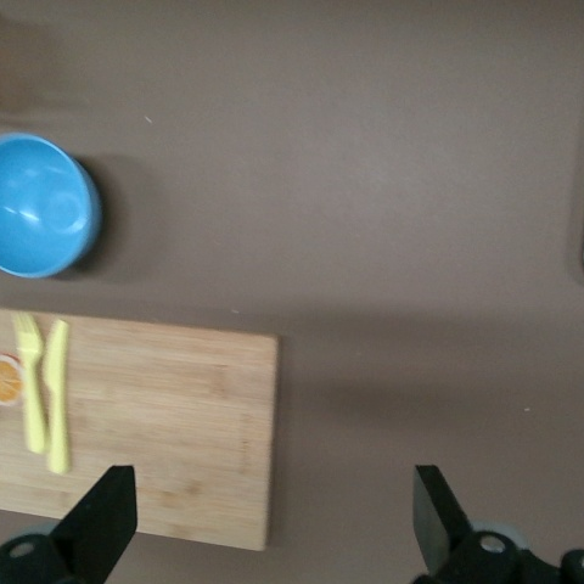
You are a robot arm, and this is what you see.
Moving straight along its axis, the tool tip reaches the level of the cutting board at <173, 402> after 12.9 in.
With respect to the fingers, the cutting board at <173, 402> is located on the left.
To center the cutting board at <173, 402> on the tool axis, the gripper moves 5.1 in to the left and 3.1 in down.
